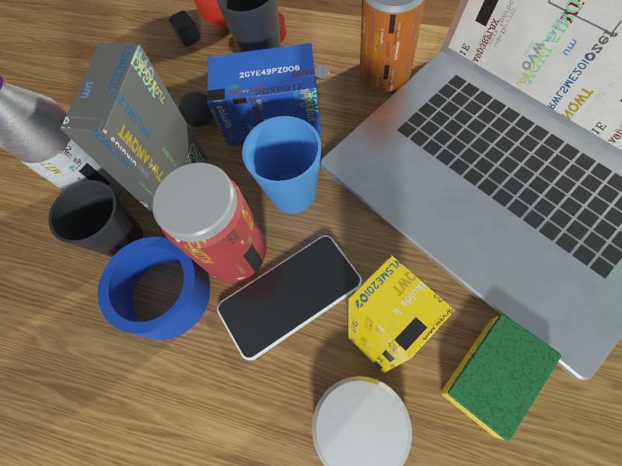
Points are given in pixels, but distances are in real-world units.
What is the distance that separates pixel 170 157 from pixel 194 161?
0.186ft

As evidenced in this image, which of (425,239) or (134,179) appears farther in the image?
(425,239)

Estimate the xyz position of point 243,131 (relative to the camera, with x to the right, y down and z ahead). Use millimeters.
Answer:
(-81, -122, 473)

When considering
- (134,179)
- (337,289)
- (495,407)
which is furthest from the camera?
(337,289)

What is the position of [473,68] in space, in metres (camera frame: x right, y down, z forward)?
(0.203, -0.205, 0.492)

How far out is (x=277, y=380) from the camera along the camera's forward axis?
0.388m

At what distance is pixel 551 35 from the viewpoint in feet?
1.355

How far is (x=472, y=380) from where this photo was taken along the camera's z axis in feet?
1.126

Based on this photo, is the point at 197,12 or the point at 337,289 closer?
the point at 337,289

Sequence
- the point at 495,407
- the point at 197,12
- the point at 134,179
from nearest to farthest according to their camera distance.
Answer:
the point at 495,407 → the point at 134,179 → the point at 197,12

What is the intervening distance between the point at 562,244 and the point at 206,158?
410 mm

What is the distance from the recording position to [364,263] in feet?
1.393

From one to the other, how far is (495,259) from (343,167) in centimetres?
19.1

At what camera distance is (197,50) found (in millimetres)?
564

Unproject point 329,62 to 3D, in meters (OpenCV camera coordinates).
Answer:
(0.025, -0.231, 0.535)

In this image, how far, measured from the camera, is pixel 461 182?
1.436ft

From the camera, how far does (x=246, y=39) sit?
0.460 meters

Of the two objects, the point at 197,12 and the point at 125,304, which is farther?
the point at 197,12

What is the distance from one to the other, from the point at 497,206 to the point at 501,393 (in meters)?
0.190

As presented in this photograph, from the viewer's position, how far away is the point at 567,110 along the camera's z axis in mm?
442

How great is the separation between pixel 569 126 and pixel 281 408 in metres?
0.440

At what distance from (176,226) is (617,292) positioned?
0.411 meters

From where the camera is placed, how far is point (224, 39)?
56.7 centimetres
